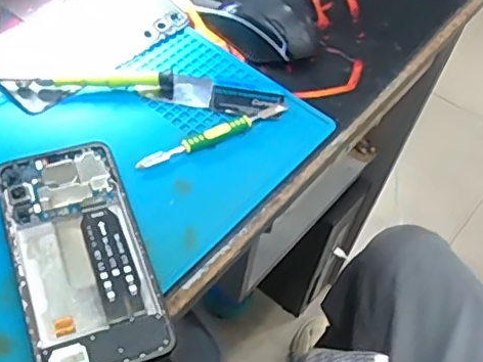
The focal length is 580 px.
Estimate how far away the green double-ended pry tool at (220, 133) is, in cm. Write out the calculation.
Opposite edges: (136, 167), (286, 106)
Physical span parallel to the image plane ≈ 11.5 cm
Apparent span = sqrt((286 - 136)^2 + (167 - 106)^2) = 162 px
Depth = focal length * physical span / apparent span = 580 * 11.5 / 162 = 41.2 cm
